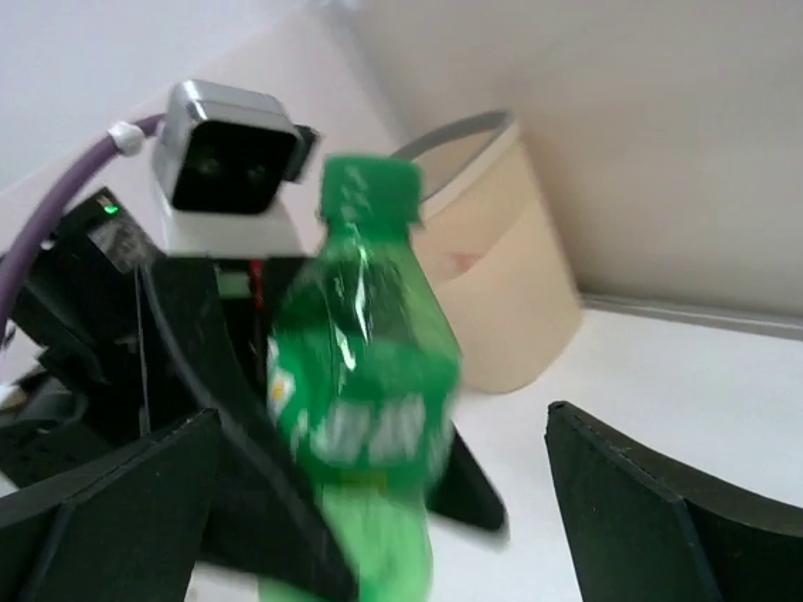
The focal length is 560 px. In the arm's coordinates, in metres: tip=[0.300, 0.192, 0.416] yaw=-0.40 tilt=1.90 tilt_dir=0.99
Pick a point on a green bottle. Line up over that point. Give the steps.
Green bottle: pixel (364, 353)
Where the gripper would land: (419, 468)
Gap right in the image ≈ 0.001 m
Gap up in the image ≈ 0.013 m
Image right, in the arm's axes = (cos(yaw), sin(yaw)) = (cos(-0.40), sin(-0.40)) = (0.921, -0.389)
Image up, in the arm's axes = (-sin(yaw), cos(yaw)) = (0.389, 0.921)
Move = gap right × image right + gap up × image up = 0.001 × (0.921, -0.389) + 0.013 × (0.389, 0.921) = (0.006, 0.012) m
New position = tip + move = (0.300, 0.192) + (0.006, 0.012) = (0.306, 0.204) m
Distance to move = √(0.006² + 0.012²) = 0.013 m
Lined up before moving (within 0.02 m)? 0.013 < 0.02, so yes
